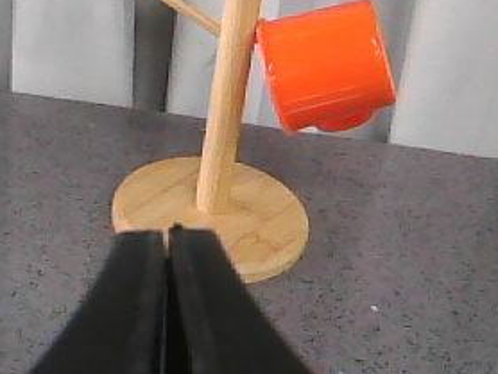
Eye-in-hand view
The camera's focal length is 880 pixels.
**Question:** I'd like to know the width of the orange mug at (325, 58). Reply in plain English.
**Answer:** Side to side, the width of the orange mug at (325, 58) is about 0.068 meters.

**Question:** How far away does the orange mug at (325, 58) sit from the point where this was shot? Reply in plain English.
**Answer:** The estimated depth of the orange mug at (325, 58) from the camera is 0.502 meters.

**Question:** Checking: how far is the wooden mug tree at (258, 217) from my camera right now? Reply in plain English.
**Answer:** Relative to the camera, the wooden mug tree at (258, 217) sits at a depth of 0.581 meters.

